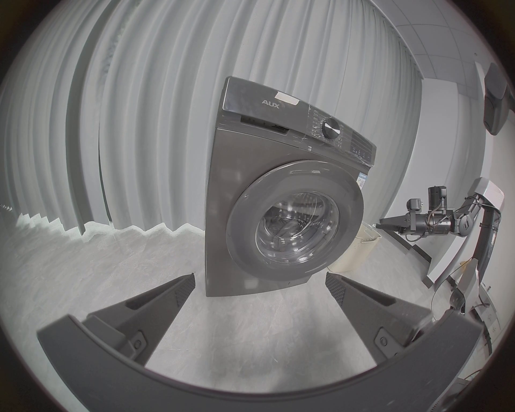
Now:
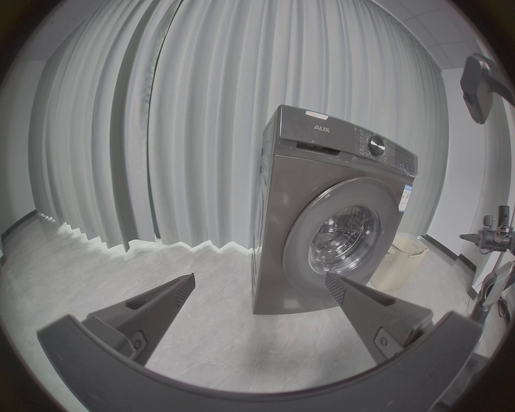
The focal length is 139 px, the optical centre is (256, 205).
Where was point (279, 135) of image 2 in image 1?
[222, 106]
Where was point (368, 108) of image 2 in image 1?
[336, 99]
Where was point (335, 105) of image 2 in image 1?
[301, 90]
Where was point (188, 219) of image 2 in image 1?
[140, 199]
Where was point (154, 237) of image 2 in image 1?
[107, 220]
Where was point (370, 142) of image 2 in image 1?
[324, 124]
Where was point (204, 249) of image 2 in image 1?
[158, 232]
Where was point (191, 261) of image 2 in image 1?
[145, 245]
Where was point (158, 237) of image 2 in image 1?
[110, 221]
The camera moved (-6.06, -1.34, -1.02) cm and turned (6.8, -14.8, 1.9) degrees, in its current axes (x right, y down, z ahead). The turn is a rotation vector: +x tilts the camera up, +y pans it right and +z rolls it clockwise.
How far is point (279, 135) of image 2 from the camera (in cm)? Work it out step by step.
Same point in image 1: (222, 106)
Lens distortion: too large to triangulate
Estimated depth ≈ 29.9 cm
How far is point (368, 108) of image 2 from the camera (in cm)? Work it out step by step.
Same point in image 1: (336, 99)
Lens distortion: too large to triangulate
Estimated depth ≈ 69.6 cm
